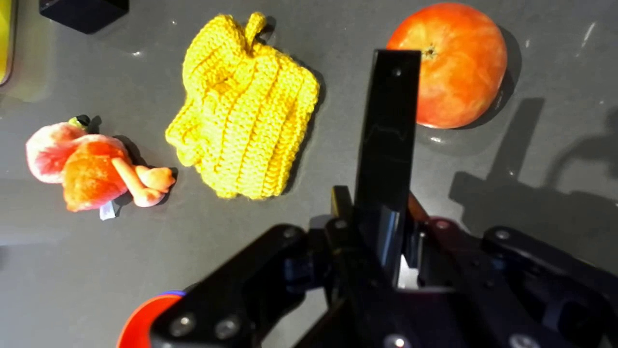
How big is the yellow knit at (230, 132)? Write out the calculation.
Actual size ~ 16.3 cm
Edges: (211, 186), (263, 45)
Apparent size = sqrt((263 - 211)**2 + (186 - 45)**2) = 150 px
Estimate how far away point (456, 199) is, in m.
0.294
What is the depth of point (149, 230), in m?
0.456
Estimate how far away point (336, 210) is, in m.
0.141
